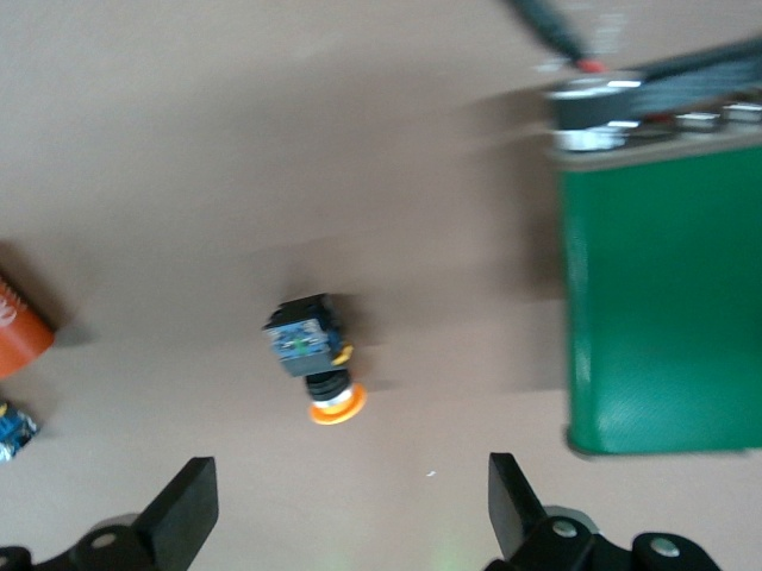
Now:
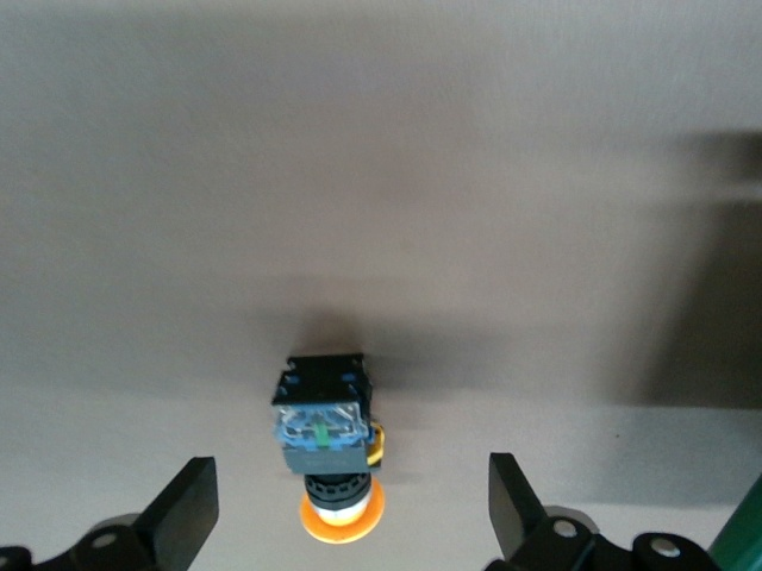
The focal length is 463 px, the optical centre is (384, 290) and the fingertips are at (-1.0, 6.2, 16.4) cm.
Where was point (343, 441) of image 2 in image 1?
[314, 348]
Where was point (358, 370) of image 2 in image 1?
[321, 302]
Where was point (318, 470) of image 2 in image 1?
[305, 372]
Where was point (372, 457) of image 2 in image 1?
[338, 359]
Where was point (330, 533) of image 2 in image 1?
[327, 418]
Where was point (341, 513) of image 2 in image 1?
[331, 402]
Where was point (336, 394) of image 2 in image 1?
[302, 316]
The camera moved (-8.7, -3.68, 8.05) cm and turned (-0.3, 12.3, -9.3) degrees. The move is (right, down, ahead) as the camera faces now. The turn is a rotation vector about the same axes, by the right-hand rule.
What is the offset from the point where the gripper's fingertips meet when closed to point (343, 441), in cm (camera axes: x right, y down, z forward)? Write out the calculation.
In image 1: (314, 348)
Lens distortion: small
Without the rotation = (314, 348) rotated by (0.3, -12.3, 9.3) degrees = (199, 328)
Parallax in x = 199 - 343 = -144 px
Pixels from centre = 199 - 384 = -185 px
Depth = (focal length * move right - pixels from centre * move ahead) / parallax = (463 * (-8.7) - (-185) * 8.05) / (-144) = (-4028.1 - (-1489.25)) / (-144) = -2538.85 / (-144) = 17.6 cm
Right of the camera = (x - centre x) * depth / focal length = (343 - 384) * 17.6 / 463 = -1.6 cm
Down from the camera = (y - centre y) * depth / focal length = (441 - 290) * 17.6 / 463 = 5.7 cm
Offset = (right, down, depth) - fingertips = (-1.6, 5.7, 17.6) - (-1.0, 6.2, 16.4) = (-0.6, -0.5, 1.2) cm
If I closed now, would that point be between the fingertips? maybe
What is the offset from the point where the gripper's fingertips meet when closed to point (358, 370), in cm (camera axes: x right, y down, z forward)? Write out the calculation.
In image 1: (321, 302)
Lens distortion: small
Without the rotation = (321, 302) rotated by (0.3, -12.3, 9.3) degrees = (214, 281)
Parallax in x = 214 - 358 = -144 px
Pixels from centre = 214 - 384 = -170 px
Depth = (focal length * move right - pixels from centre * move ahead) / parallax = (463 * (-8.7) - (-170) * 8.05) / (-144) = (-4028.1 - (-1368.5)) / (-144) = -2659.6 / (-144) = 18.5 cm
Right of the camera = (x - centre x) * depth / focal length = (358 - 384) * 18.5 / 463 = -1.0 cm
Down from the camera = (y - centre y) * depth / focal length = (370 - 290) * 18.5 / 463 = 3.2 cm
Offset = (right, down, depth) - fingertips = (-1.0, 3.2, 18.5) - (-1.0, 6.2, 16.4) = (0.0, -3.0, 2.1) cm
If I closed now, would that point be between the fingertips? no
